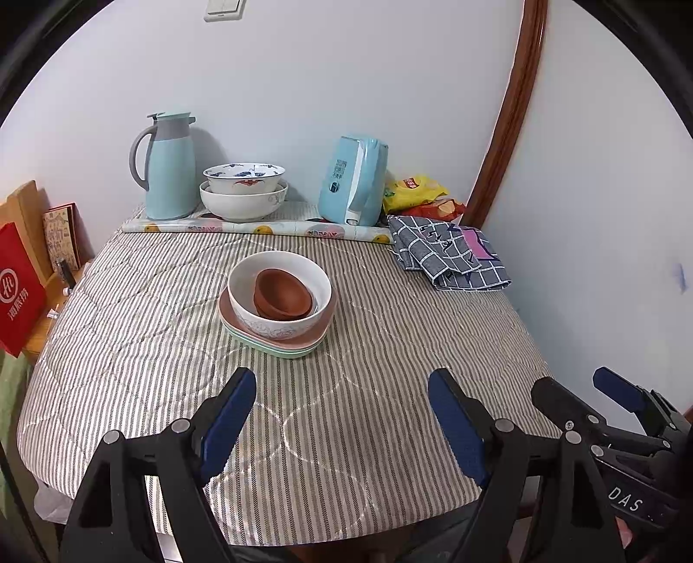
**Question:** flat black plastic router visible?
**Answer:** No

**Question:** Say the depth of the nested bowls near x=280, y=295. (Use 'absent' if it's out of view.)
**Answer:** 31.7 centimetres

**Question:** distance camera the plates near x=276, y=346
(Use 'absent' if it's out of view.)
**Answer:** 28.6 centimetres

